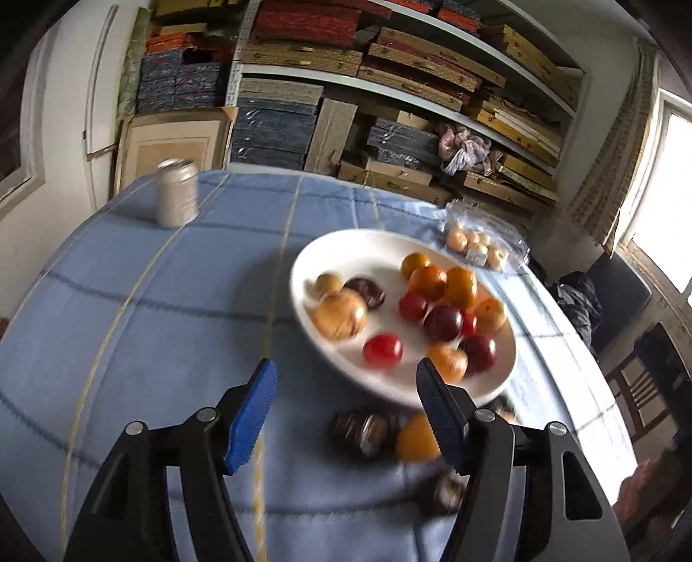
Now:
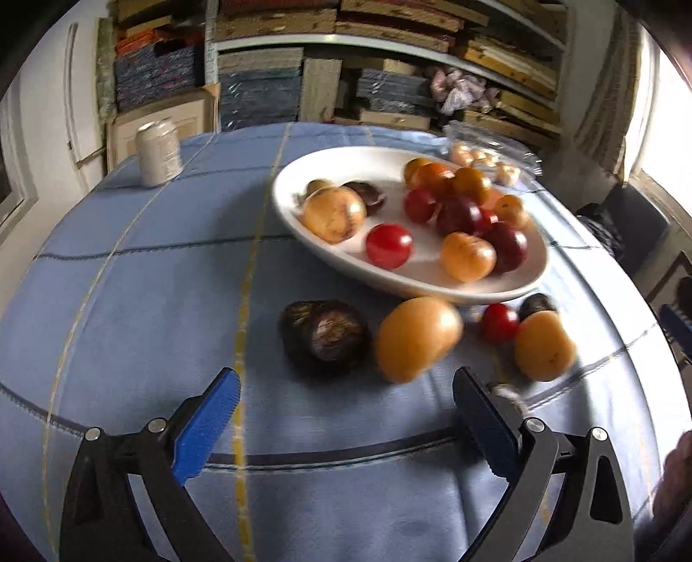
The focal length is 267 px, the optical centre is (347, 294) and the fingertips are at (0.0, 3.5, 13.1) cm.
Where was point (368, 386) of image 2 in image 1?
[357, 459]
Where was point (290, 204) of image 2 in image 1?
[302, 292]
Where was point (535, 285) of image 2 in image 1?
[499, 390]
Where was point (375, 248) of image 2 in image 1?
[372, 356]
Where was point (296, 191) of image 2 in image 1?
[308, 277]
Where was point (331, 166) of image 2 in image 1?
[340, 252]
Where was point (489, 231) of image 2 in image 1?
[468, 340]
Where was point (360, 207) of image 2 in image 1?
[363, 312]
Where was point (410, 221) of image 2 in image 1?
[404, 320]
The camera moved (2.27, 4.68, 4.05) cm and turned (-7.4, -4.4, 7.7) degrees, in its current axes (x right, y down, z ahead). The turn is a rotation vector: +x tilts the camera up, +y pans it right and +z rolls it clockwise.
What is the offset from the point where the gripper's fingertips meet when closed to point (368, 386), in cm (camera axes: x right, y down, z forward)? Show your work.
In image 1: (357, 459)
Lens distortion: too large to triangulate
Depth by eye ≈ 13.5 cm
Right of the camera ≈ 1.1 cm
Down from the camera ≈ 4.9 cm
Offset = (right, down, depth) - fingertips = (1.1, 4.9, 13.5) - (0.0, 3.5, 13.1) = (1.1, 1.4, 0.4) cm
Is that point where the fingertips would close? maybe
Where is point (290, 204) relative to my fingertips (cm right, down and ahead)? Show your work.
In image 1: (302, 292)
Lens distortion: too large to triangulate
Depth by eye ≈ 19.9 cm
Right of the camera ≈ -4.5 cm
Down from the camera ≈ -7.1 cm
Offset = (right, down, depth) - fingertips = (-4.5, -7.1, 19.9) - (0.0, 3.5, 13.1) = (-4.5, -10.6, 6.8) cm
Is that point where the fingertips would close? no
